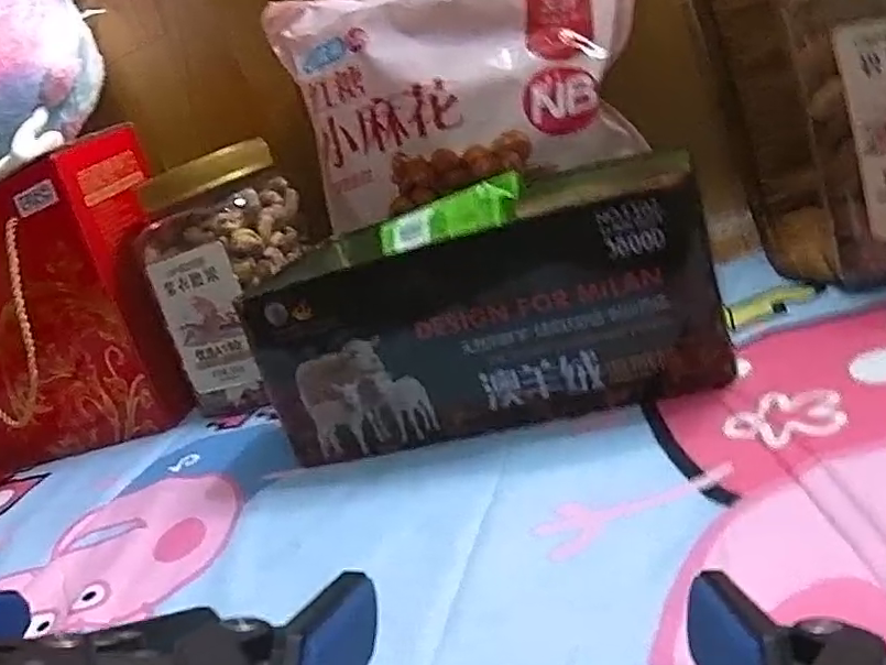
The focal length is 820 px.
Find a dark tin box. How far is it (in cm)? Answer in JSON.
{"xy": [582, 305], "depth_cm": 29.4}
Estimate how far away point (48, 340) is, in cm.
44.4
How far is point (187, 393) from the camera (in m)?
0.48
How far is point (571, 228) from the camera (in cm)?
28.4
